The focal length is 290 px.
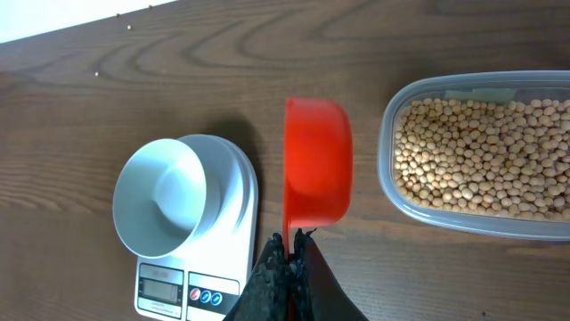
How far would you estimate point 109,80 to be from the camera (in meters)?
0.485

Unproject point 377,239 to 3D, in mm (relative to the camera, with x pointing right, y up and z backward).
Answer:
(95, -80, -288)

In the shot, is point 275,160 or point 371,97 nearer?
point 371,97

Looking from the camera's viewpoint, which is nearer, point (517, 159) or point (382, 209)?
point (517, 159)

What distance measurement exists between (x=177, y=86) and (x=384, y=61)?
0.946ft

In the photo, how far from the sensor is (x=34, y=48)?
0.590m

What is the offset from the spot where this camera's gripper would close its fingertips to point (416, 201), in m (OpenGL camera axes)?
(0.108, 0.001, -0.136)

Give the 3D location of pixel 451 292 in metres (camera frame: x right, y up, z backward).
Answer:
(0.152, -0.121, -0.258)

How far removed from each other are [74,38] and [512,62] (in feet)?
2.272

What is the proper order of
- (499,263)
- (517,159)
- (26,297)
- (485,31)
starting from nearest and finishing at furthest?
(517,159), (499,263), (485,31), (26,297)

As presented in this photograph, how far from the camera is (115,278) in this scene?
1.279ft

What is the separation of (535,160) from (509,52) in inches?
5.25

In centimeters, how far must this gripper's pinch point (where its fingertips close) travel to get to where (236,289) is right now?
24.0

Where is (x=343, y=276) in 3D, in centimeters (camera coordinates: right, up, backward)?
(6.2, -11.9, -29.1)

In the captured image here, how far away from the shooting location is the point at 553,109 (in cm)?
22.0

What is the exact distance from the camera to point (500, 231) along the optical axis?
7.84 inches

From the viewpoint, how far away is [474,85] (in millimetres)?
226

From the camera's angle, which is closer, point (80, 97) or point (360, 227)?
point (360, 227)

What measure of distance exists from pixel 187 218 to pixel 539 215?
31.4 centimetres

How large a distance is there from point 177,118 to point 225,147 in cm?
12.9

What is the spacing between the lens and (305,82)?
1.163 feet

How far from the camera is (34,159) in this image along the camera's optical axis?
1.673ft

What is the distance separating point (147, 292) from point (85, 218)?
0.578 feet

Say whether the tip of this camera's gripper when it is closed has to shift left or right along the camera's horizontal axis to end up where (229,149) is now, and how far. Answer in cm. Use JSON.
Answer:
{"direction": "left", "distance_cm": 6.0}

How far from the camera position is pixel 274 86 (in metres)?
0.369

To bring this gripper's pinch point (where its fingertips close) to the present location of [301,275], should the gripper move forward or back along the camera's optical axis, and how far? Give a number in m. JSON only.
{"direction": "back", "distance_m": 0.024}

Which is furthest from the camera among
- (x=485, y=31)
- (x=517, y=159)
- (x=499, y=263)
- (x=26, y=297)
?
(x=26, y=297)
